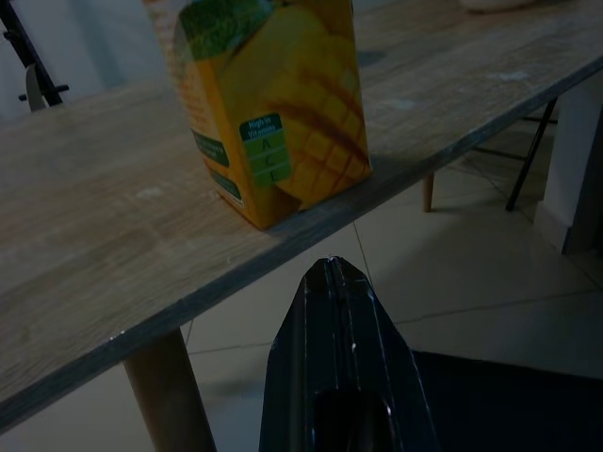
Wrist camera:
- the spot at <103, 349> distance from viewpoint: 5.8 inches
- front-most of the spot at <268, 134>, the spot at <393, 137>: the spot at <268, 134>
- the spot at <216, 89> depth estimate: 5.8 inches
- more distant: the spot at <453, 74> or the spot at <294, 85>: the spot at <453, 74>
- range to the spot at <376, 72>: 15.2 inches
